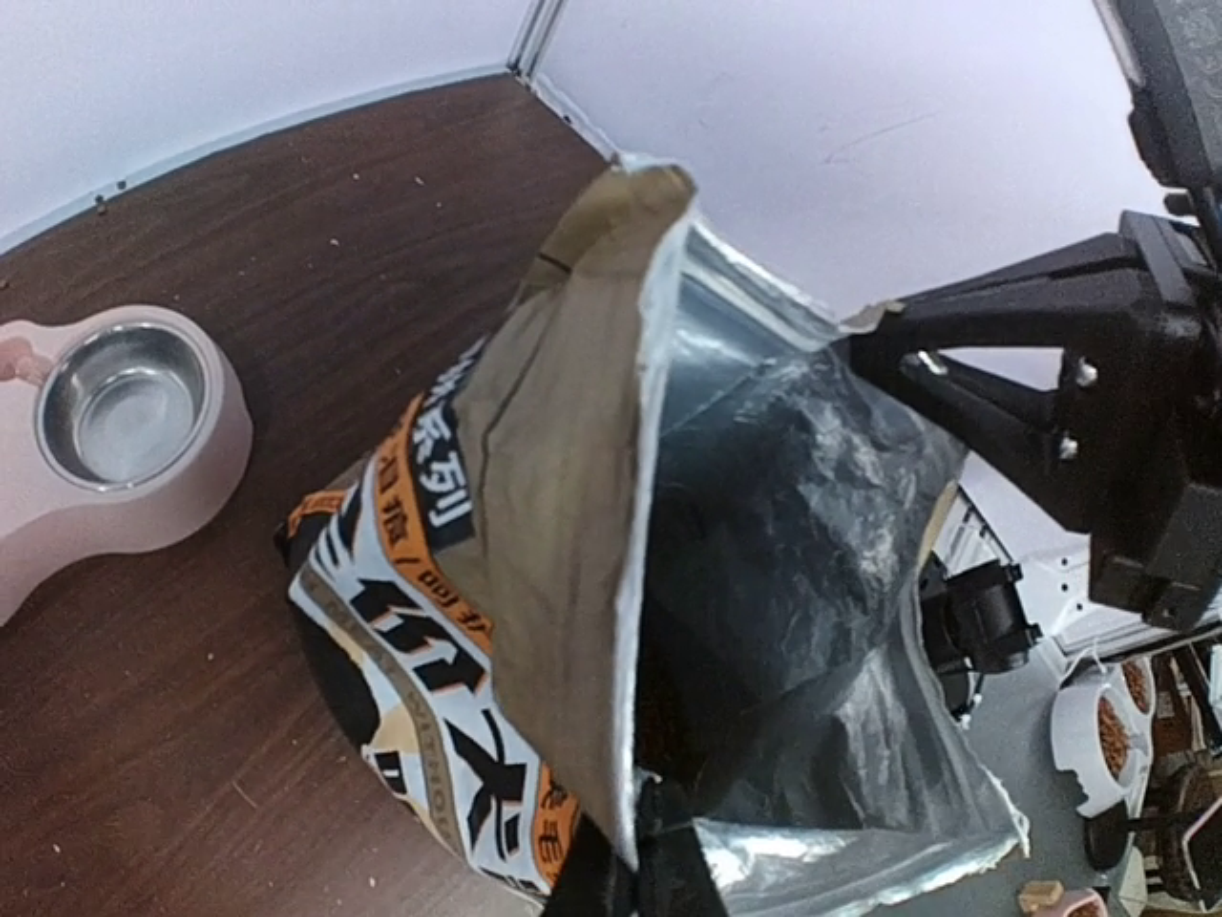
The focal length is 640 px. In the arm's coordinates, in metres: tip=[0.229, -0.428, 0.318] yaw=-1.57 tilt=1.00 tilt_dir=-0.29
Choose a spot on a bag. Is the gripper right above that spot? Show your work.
Bag: pixel (489, 543)
Where the gripper would land: (422, 796)
Gap right in the image ~ -0.024 m, after correcting for the viewing angle (in raw pixels, the point is right of the landing spot)
Gap up in the image ~ 0.047 m
Image right, in the arm's axes = (cos(yaw), sin(yaw)) = (cos(-1.57), sin(-1.57)) = (0.001, -1.000)
Image up, in the arm's axes = (-sin(yaw), cos(yaw)) = (1.000, 0.001)
Move = gap right * image right + gap up * image up = -0.024 * (0.001, -1.000) + 0.047 * (1.000, 0.001) = (0.047, 0.024) m
Goal = tip + move = (0.229, -0.428) + (0.047, 0.024) = (0.276, -0.404) m
Distance to move = sqrt(0.047**2 + 0.024**2) = 0.053 m
Lined up (within 0.02 m)? 0.053 >= 0.02, so no
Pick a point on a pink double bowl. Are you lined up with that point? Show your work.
Pink double bowl: pixel (125, 421)
Where the gripper would land: (422, 796)
Gap right in the image ~ -0.235 m
Gap up in the image ~ 0.189 m
Image right, in the arm's axes = (cos(yaw), sin(yaw)) = (cos(-1.57), sin(-1.57)) = (0.001, -1.000)
Image up, in the arm's axes = (-sin(yaw), cos(yaw)) = (1.000, 0.001)
Move = gap right * image right + gap up * image up = -0.235 * (0.001, -1.000) + 0.189 * (1.000, 0.001) = (0.189, 0.235) m
Goal = tip + move = (0.229, -0.428) + (0.189, 0.235) = (0.418, -0.193) m
Distance to move = sqrt(0.189**2 + 0.235**2) = 0.302 m
Lined up (within 0.02 m)? 0.302 >= 0.02, so no
